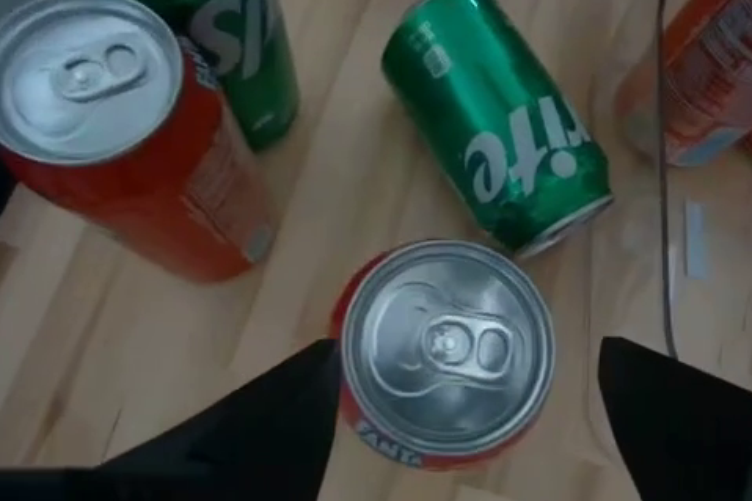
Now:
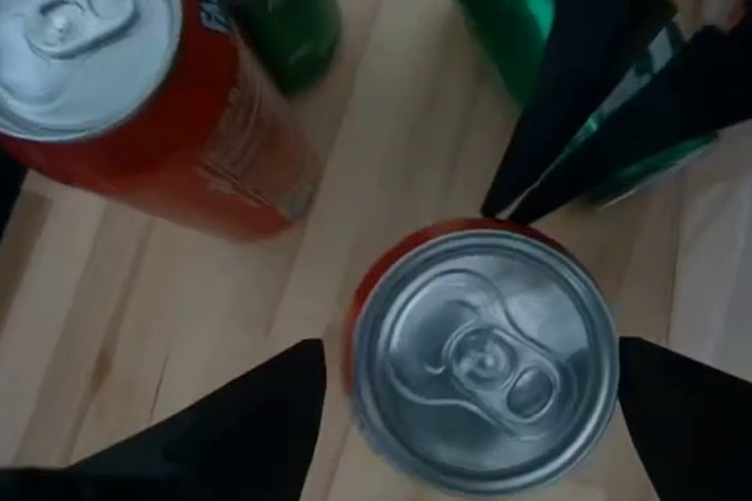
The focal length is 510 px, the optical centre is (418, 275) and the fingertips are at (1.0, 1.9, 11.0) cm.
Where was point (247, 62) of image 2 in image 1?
[227, 115]
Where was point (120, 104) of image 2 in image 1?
[123, 139]
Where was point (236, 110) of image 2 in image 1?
[218, 151]
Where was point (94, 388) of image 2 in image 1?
[47, 430]
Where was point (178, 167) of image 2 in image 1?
[164, 194]
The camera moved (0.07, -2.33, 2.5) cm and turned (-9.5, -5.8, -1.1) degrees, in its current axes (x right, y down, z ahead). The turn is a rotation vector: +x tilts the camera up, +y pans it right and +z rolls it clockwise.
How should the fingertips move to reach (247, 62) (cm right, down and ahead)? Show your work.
Same point in image 1: (227, 115)
Lens distortion: small
With the camera's turn undone = (227, 115) rotated by (9.5, 5.8, 1.1) degrees = (277, 20)
Disparity in y = 20 − 62 = -42 px
Pixels from centre = 20 − 275 = -255 px
Depth = (focal length × move down − pixels from centre × move ahead) ÷ disparity = (510 × (-2.33) − (-255) × 2.5) ÷ (-42) = (-1188.3 − (-637.5)) ÷ (-42) = -550.8 ÷ (-42) = 13.1 cm
Right of the camera = (x − centre x) × depth ÷ focal length = (247 − 418) × 13.1 ÷ 510 = -4.4 cm
Down from the camera = (y − centre y) × depth ÷ focal length = (62 − 275) × 13.1 ÷ 510 = -5.5 cm
From the fingertips = (right, down, depth) − fingertips = (-4.4, -5.5, 13.1) − (1.0, 1.9, 11.0) = (-5.4, -7.4, 2.1) cm
Would the fingertips close on that exact spot? no
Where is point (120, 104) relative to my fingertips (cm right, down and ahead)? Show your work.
Same point in image 1: (123, 139)
Lens distortion: small
With the camera's turn undone = (123, 139) rotated by (9.5, 5.8, 1.1) degrees = (177, 48)
Disparity in x = 177 − 120 = 57 px
Pixels from centre = 177 − 418 = -241 px
Depth = (focal length × move right − pixels from centre × move ahead) ÷ disparity = (510 × 0.07 − (-241) × 2.5) ÷ 57 = (35.7 − (-602.5)) ÷ 57 = 638.2 ÷ 57 = 11.2 cm
Right of the camera = (x − centre x) × depth ÷ focal length = (120 − 418) × 11.2 ÷ 510 = -6.5 cm
Down from the camera = (y − centre y) × depth ÷ focal length = (104 − 275) × 11.2 ÷ 510 = -3.8 cm
From the fingertips = (right, down, depth) − fingertips = (-6.5, -3.8, 11.2) − (1.0, 1.9, 11.0) = (-7.5, -5.7, 0.2) cm
Would the fingertips close on that exact spot? no
